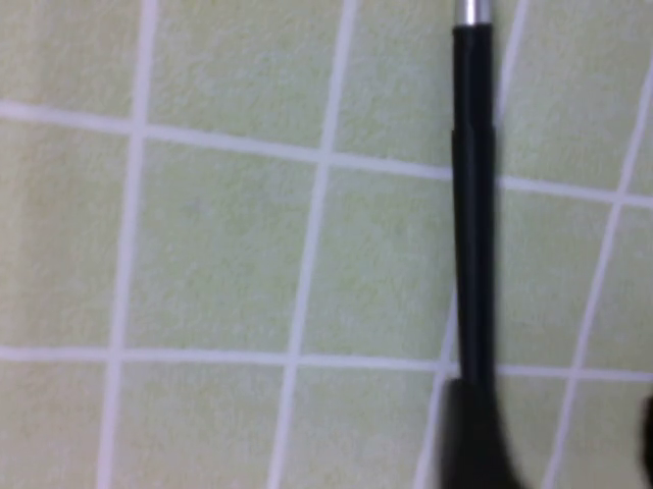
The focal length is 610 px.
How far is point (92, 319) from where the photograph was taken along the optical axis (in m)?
0.114

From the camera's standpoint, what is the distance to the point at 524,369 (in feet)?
0.497

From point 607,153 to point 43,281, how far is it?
0.120m

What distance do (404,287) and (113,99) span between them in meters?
0.070

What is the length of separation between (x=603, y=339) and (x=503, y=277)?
0.122 feet

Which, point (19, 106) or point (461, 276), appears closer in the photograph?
point (19, 106)

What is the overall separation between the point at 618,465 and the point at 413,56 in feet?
0.431

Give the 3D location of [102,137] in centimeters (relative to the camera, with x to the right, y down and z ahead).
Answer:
(-3.6, -1.9, 10.4)

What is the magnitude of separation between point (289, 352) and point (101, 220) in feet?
0.154

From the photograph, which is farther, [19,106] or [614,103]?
[614,103]

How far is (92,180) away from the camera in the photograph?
10.5cm

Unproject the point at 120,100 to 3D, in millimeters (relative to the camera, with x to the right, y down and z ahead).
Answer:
(-33, -25, 103)

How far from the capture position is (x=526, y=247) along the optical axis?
140 mm

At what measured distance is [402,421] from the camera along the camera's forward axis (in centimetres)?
14.5

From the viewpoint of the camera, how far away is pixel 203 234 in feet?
0.375

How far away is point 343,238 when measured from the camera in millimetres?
124

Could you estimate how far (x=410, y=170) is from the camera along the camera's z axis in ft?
0.409

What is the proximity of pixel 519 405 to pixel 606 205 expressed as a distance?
0.054 m

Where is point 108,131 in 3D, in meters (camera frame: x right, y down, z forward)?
(-0.035, -0.020, 0.104)

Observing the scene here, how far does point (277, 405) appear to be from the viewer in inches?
5.23
